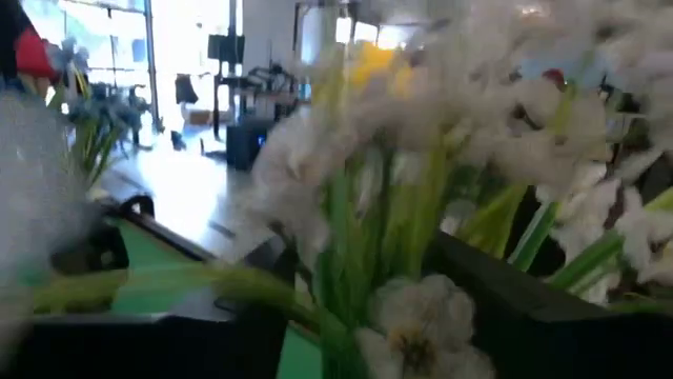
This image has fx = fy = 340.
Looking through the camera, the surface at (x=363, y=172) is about 3.3 in away.
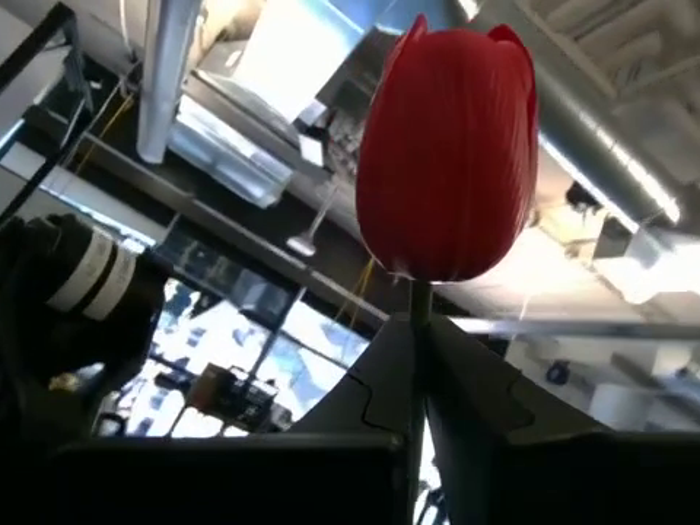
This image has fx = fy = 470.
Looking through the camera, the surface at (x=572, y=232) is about 132.3 in away.
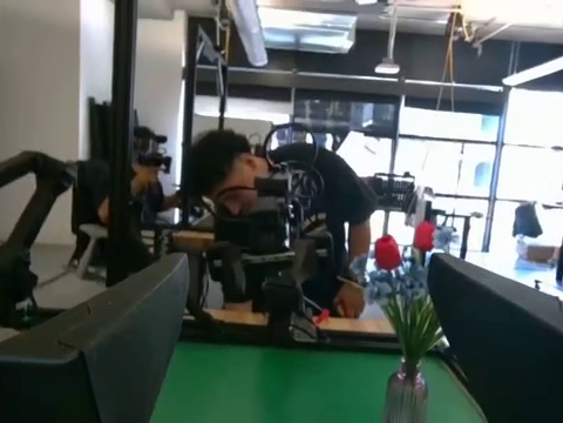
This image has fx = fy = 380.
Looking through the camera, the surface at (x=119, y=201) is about 31.7 in away.
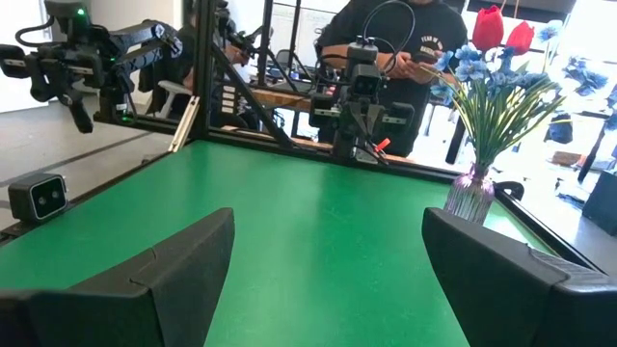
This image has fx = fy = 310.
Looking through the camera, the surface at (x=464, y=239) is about 3.3 in away.
